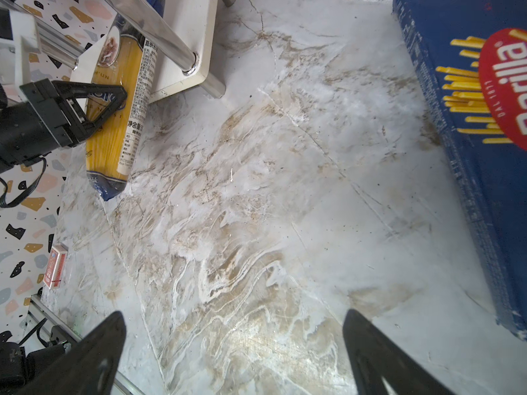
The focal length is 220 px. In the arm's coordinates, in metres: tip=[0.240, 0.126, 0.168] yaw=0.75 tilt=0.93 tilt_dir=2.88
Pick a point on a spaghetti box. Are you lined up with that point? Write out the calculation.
Spaghetti box: pixel (488, 178)
Going straight down, the gripper lands at: (325, 288)
Offset right in the picture ≈ 0.116 m
Offset up in the picture ≈ 0.069 m
Picture right, in the arm's axes = (cos(yaw), sin(yaw)) = (cos(0.75), sin(0.75)) = (0.732, 0.682)
Picture up, in the arm's axes = (-sin(yaw), cos(yaw)) = (-0.682, 0.732)
Move = offset right × picture right + offset up × picture up = 0.116 × (0.732, 0.682) + 0.069 × (-0.682, 0.732) = (0.038, 0.130) m
Target = tip + move = (0.240, 0.126) + (0.038, 0.130) = (0.278, 0.256) m
Length of the move = √(0.038² + 0.130²) = 0.135 m
Lined up (within 0.02 m)? 0.135 ≥ 0.02, so no
